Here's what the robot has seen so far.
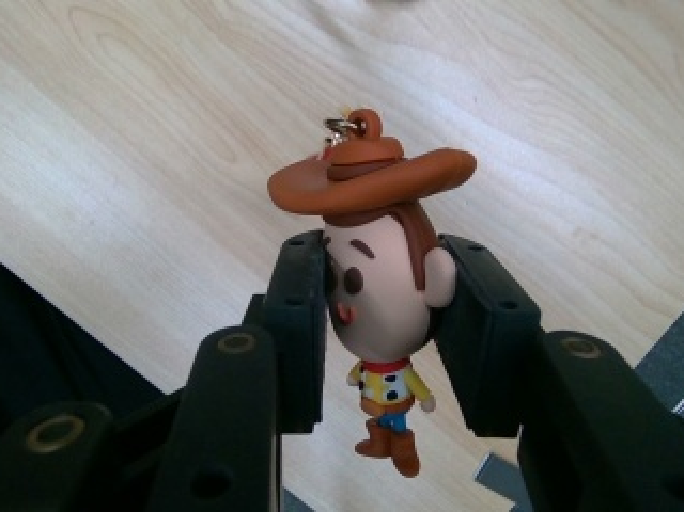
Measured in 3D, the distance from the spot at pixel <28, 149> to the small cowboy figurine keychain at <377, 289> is 264 millimeters.
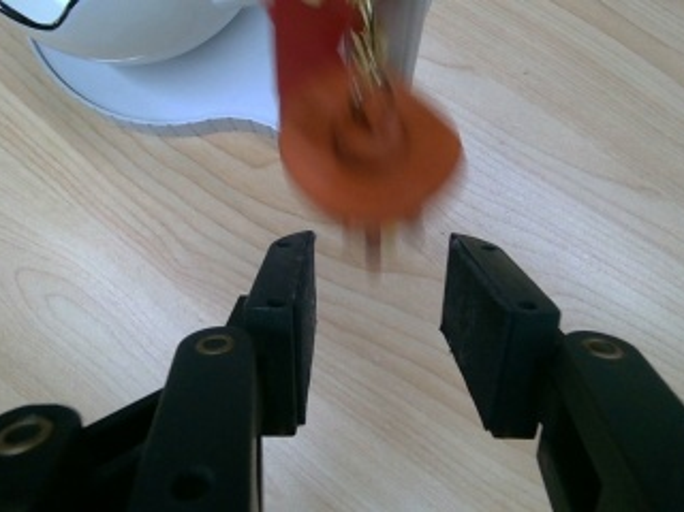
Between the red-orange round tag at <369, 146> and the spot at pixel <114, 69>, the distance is 193 millimeters.
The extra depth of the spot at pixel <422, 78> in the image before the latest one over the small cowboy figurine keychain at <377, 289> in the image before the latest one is 182 millimeters.
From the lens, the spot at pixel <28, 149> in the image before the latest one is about 266 millimeters away.
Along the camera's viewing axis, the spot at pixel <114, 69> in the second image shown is 233 millimeters out.
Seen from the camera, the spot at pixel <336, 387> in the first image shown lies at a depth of 287 millimeters.
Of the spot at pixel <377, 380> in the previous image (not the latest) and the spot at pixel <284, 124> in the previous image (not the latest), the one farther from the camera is the spot at pixel <284, 124> in the previous image (not the latest).
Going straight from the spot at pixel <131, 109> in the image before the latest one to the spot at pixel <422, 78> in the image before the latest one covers 172 millimeters.
